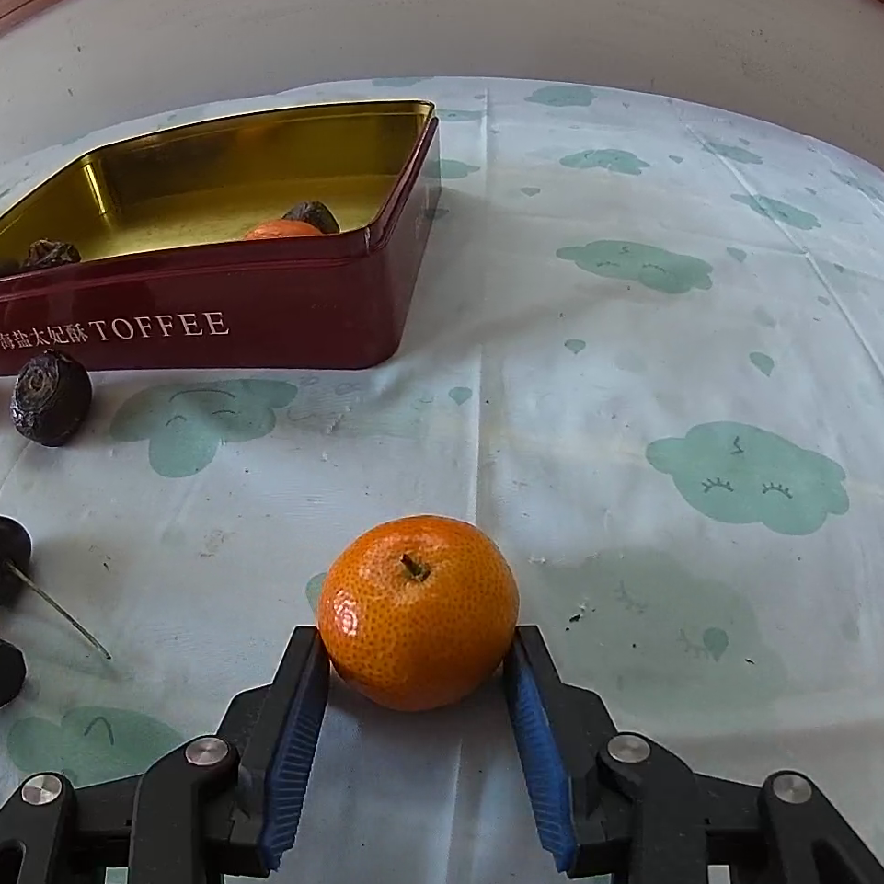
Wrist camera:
Prompt: If the dark wrinkled fruit located at x=51, y=390 were nudged slightly rightward in the image, would it get farther sideways from the orange located at x=419, y=602?
a) yes
b) no
Response: b) no

Prompt: If the dark wrinkled fruit located at x=51, y=390 were pushed sideways toward the image's nearest edge, would it go left or right?
a) left
b) right
Response: a) left

Prompt: If the photo were read like a map with north at the top, which of the dark wrinkled fruit located at x=51, y=390 or the orange located at x=419, y=602 would be further north?
a) the orange
b) the dark wrinkled fruit
Response: b) the dark wrinkled fruit

